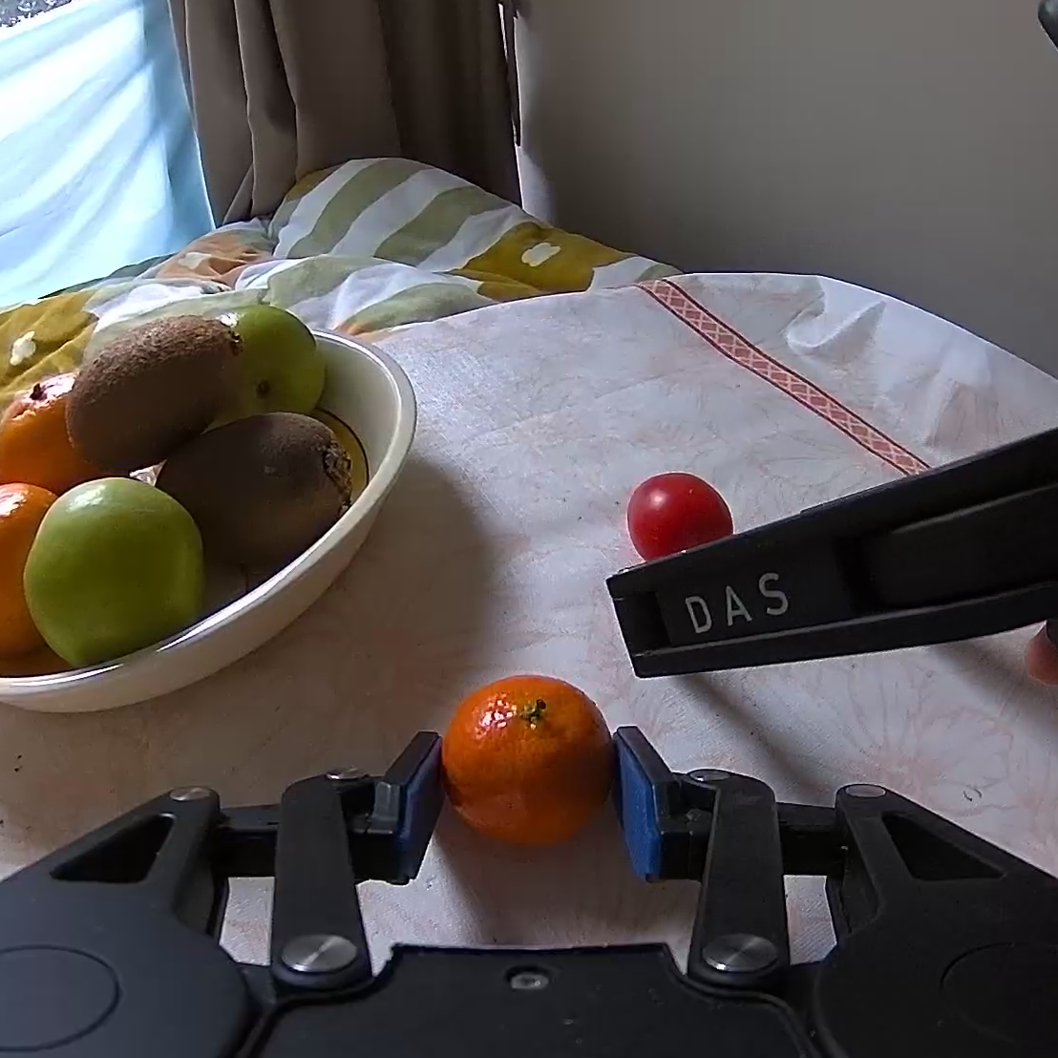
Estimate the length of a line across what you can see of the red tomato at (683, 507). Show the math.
Actual span: about 2.9 cm
Endpoints: (627, 526), (720, 496)
Span in pixels = sqrt((720 - 627)^2 + (526 - 496)^2) = 98 px
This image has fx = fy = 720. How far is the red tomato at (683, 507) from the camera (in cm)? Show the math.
Distance from the camera = focal length * actual span / span in pixels = 720 * 2.9 / 98 = 21.3 cm
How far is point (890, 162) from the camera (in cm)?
64.3
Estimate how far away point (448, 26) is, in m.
1.05
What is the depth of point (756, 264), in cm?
90.7
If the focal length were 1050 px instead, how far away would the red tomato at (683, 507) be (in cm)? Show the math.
Distance from the camera = focal length * actual span / span in pixels = 1050 * 2.9 / 98 = 31.1 cm
